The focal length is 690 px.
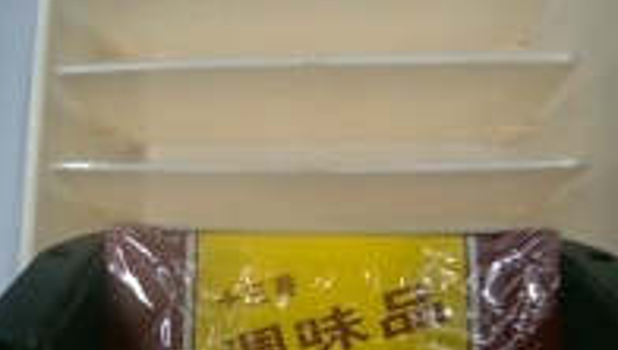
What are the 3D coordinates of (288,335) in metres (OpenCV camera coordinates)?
(-0.002, 0.018, 0.074)

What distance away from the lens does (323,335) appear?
7.4cm

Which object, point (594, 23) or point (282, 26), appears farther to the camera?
point (282, 26)

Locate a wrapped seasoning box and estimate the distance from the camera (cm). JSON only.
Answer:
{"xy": [335, 320], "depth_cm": 7.4}

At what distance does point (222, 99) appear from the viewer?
18.5 centimetres

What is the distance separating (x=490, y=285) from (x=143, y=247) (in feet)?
0.129

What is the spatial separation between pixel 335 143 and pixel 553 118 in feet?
0.212

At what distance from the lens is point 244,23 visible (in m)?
0.188

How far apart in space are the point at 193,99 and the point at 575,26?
96mm

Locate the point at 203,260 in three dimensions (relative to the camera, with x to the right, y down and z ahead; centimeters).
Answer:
(-1.2, 1.0, 7.6)

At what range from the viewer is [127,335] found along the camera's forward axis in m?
0.076

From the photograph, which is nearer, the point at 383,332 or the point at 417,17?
the point at 383,332

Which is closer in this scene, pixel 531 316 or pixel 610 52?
pixel 531 316

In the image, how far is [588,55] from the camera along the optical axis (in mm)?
167

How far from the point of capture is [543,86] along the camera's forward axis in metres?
0.176

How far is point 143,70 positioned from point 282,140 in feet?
0.193

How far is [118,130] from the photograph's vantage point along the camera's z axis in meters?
0.203

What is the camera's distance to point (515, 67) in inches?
6.55
